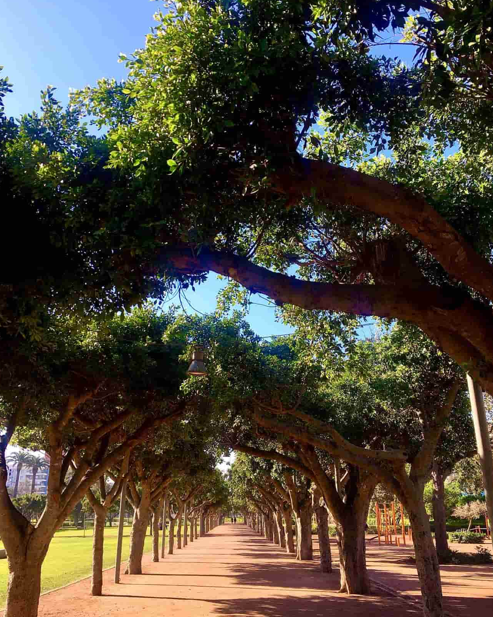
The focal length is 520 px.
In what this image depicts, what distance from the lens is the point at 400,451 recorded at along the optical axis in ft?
38.2

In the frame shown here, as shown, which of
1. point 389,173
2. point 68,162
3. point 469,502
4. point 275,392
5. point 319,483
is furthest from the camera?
point 469,502

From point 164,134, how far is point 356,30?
90.0 inches

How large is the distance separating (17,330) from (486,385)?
751 centimetres

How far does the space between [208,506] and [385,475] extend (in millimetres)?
66402

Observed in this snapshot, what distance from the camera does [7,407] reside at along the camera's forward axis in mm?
12071

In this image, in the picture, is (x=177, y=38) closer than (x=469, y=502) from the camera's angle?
Yes

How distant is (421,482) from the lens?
1233 centimetres

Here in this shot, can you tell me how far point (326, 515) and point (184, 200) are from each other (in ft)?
77.9

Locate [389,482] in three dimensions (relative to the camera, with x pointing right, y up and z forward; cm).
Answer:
(336, -408, 1227)

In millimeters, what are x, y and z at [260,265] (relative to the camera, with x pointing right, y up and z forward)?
(241, 728, 8691)

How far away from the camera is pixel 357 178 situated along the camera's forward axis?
215 inches

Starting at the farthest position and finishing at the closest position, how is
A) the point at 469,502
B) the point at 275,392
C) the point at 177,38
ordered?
1. the point at 469,502
2. the point at 275,392
3. the point at 177,38

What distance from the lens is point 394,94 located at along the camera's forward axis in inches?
250

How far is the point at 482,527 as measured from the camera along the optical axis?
57.3 metres

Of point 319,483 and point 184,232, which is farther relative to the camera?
point 319,483

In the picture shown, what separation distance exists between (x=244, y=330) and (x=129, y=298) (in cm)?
827

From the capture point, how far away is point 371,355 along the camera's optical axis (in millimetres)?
14795

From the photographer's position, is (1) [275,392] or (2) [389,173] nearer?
(2) [389,173]

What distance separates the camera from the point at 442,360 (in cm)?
1247

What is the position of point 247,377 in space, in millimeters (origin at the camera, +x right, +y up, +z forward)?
(35, -1755, 13323)

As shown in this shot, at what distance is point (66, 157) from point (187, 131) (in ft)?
6.38

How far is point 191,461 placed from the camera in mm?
23126
